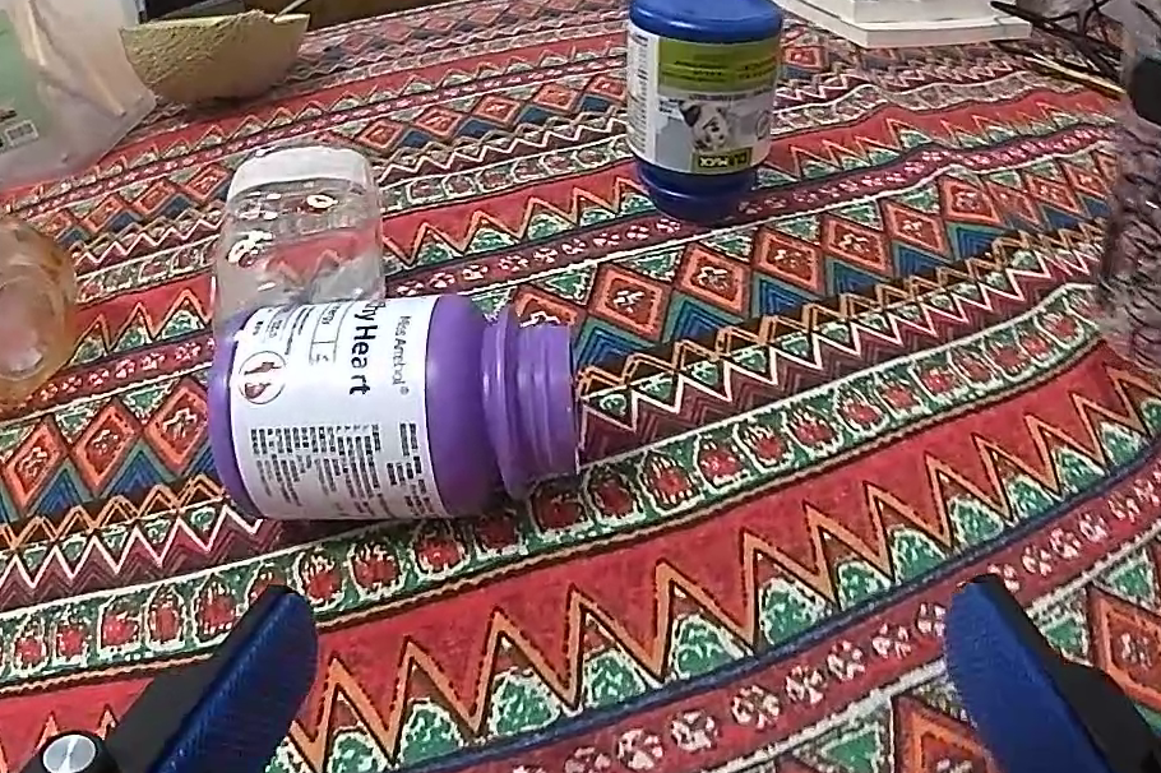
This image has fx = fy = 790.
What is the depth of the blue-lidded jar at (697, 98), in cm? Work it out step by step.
True size: about 5.9 cm
Opposite edges: (628, 98), (775, 98)
Size in pixels = 775 - 628 = 147 px
Distance from the camera = focal length * true size / size in pixels = 790 * 5.9 / 147 = 31.7 cm
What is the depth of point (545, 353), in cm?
20.3
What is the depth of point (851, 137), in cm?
41.3
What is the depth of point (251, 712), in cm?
8.7
